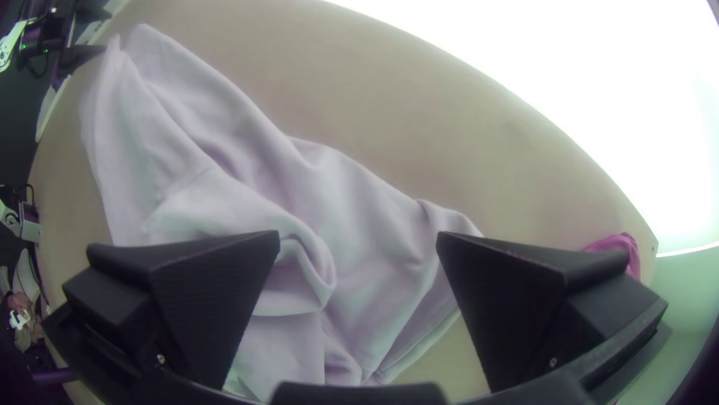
[request] Between point (207,166) and point (492,163), which is at greater depth?
[reply] point (492,163)
[request] Estimate the camera's range to point (533,208). In cm, please. Just the number.
[reply] 18.0
[request] Please tell me the depth of point (502,345) as seen from the camera. In cm, please. Just the number.
[reply] 5.6
[request] How far from the camera would you say the rumpled shirt at (246,173) is in cm? Just the number.
[reply] 15.5
[request] Please report the distance between the lens and point (304,109). In cm, please. Just the number.
[reply] 21.1
[request] Camera-to-point (494,166) range in cm? Just the number.
[reply] 19.1
[request] Please tell me the depth of point (217,34) as seen from the camera. In cm, please. Just the number.
[reply] 24.9
